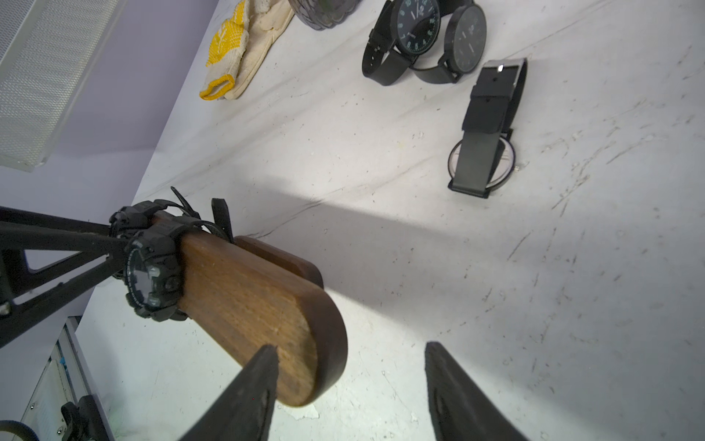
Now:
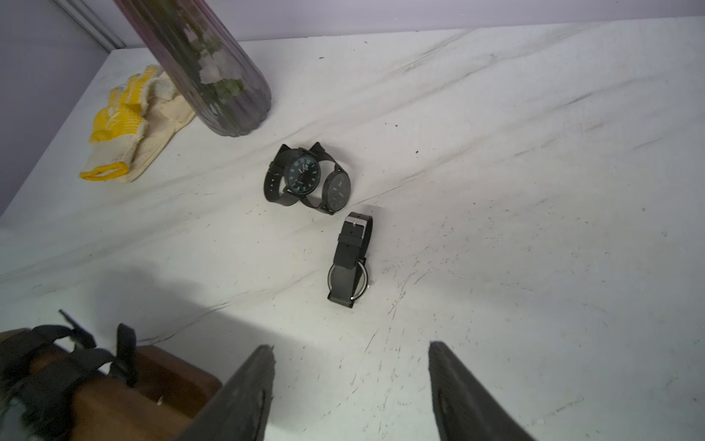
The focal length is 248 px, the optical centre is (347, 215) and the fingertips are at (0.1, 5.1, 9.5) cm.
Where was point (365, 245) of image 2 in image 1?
[513, 107]
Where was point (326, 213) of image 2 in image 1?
[447, 82]
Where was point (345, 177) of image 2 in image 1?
[480, 18]
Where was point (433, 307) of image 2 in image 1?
[654, 197]
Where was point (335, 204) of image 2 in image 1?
[462, 61]
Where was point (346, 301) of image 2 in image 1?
[478, 191]
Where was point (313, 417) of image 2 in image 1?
[424, 332]
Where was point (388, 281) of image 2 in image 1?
[553, 163]
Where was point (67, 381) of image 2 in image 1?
[172, 228]
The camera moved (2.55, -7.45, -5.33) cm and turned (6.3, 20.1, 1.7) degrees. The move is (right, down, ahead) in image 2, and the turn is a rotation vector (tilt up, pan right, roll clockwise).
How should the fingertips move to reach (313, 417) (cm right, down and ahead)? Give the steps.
In image 1: (424, 332)
Lens distortion: small, but non-square pixels can throw off triangulation
Estimated depth ≈ 21.4 cm
Right of the camera ≈ -3.0 cm
Down from the camera ≈ 16.3 cm
From the fingertips = (right, down, depth) - fingertips = (-3.0, 16.3, 21.4) - (0.1, 5.1, 9.5) = (-3.1, 11.2, 11.9) cm
Between the fingers? no
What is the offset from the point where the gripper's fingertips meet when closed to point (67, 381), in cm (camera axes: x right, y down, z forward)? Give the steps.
In image 1: (172, 228)
Lens distortion: small, but non-square pixels can throw off triangulation
Estimated depth ≈ 17.0 cm
Right of the camera ≈ -19.3 cm
Down from the camera ≈ 10.7 cm
From the fingertips = (right, down, depth) - fingertips = (-19.3, 10.7, 17.0) - (0.1, 5.1, 9.5) = (-19.4, 5.6, 7.5) cm
Between the fingers? no
